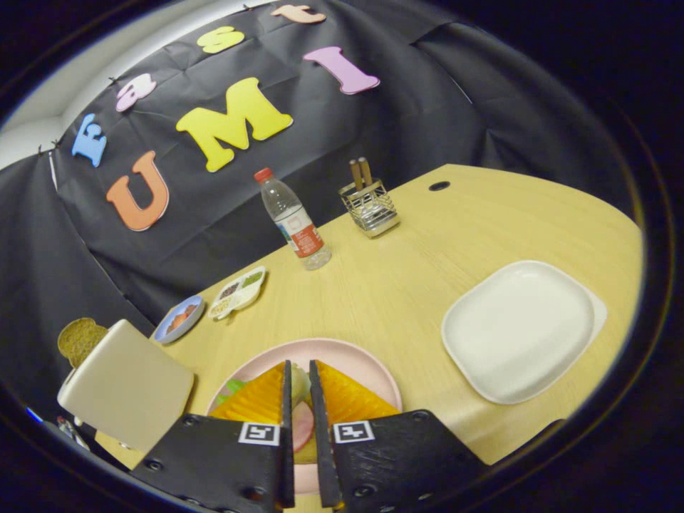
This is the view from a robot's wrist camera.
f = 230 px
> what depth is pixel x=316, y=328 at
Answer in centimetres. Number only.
29.4
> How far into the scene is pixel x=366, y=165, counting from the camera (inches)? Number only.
13.4
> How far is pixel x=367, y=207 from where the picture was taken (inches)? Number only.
16.8
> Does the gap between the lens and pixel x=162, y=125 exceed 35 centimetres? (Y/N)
Y
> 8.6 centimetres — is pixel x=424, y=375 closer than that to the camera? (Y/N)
N
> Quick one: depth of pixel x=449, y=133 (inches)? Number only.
28.0
